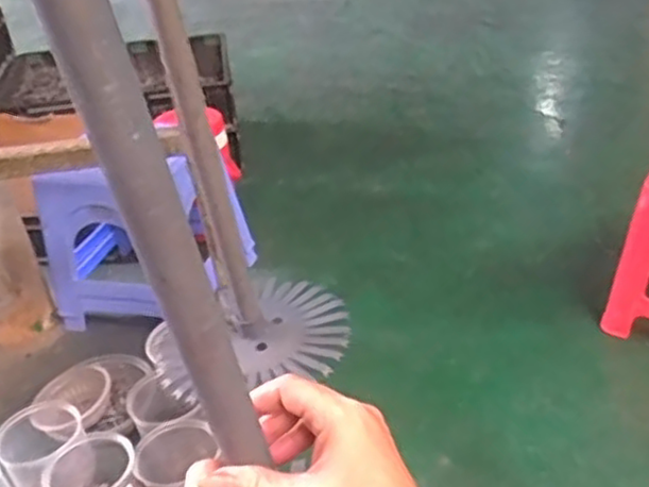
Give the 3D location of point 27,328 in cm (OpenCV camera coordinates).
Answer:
(-49.5, 14.5, 126.5)

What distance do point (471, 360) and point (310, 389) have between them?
31.73 inches

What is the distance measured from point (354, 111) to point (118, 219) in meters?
0.995

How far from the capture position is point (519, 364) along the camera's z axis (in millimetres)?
1124

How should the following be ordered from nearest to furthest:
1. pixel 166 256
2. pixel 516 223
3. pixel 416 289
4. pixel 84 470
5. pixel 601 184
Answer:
pixel 166 256
pixel 84 470
pixel 416 289
pixel 516 223
pixel 601 184

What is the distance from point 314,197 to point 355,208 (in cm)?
11.1

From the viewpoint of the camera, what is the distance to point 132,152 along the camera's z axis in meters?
0.286

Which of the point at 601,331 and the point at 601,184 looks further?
the point at 601,184

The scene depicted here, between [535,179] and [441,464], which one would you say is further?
[535,179]

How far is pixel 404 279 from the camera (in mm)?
1318

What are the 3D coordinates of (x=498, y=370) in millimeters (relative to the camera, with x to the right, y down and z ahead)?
(279, 202, 1117)

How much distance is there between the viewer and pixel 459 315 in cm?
122.1

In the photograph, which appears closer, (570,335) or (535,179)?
(570,335)

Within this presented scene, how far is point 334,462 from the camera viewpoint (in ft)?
1.163

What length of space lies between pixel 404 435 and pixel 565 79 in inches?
54.43

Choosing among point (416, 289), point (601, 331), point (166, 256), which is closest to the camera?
point (166, 256)

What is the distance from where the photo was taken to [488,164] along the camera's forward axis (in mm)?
1688

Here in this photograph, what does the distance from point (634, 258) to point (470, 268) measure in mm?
331

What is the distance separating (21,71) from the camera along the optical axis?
1829 millimetres

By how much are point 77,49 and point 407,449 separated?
0.839m

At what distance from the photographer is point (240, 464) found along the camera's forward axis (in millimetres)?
374

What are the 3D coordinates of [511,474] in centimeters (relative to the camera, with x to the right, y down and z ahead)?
(25.6, 31.5, 94.5)

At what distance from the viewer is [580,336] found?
3.828ft
